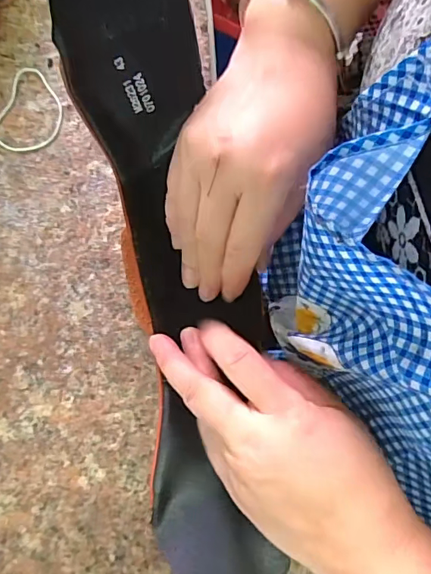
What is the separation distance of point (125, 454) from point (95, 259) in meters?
0.121

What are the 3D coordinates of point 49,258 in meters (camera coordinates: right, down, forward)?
(-0.107, -0.019, 0.291)

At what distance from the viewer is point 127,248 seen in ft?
0.939

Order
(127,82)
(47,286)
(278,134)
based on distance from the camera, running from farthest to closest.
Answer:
(47,286) → (127,82) → (278,134)

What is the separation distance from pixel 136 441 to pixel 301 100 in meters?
0.210

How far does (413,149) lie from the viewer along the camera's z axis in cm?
18.4

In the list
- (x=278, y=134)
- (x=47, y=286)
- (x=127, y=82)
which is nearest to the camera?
(x=278, y=134)

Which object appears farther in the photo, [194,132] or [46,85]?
[46,85]

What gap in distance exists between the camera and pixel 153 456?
0.281m

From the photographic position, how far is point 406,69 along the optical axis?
0.612ft

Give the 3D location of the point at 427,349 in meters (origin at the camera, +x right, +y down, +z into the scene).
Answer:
(0.079, 0.023, 0.186)

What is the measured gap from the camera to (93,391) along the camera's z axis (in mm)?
282

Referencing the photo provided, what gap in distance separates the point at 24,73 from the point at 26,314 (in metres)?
0.167

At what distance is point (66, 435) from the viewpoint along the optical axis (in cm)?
27.7

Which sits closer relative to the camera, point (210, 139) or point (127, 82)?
point (210, 139)

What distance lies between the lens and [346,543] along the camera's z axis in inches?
8.64

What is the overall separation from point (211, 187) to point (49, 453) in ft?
0.599

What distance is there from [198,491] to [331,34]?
249mm

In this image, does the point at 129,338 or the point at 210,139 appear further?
the point at 129,338

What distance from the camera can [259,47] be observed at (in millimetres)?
234

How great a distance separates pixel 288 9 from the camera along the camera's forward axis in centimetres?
23.0

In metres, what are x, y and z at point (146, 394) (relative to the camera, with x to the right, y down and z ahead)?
(-0.043, 0.065, 0.286)

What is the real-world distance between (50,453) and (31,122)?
0.215 meters
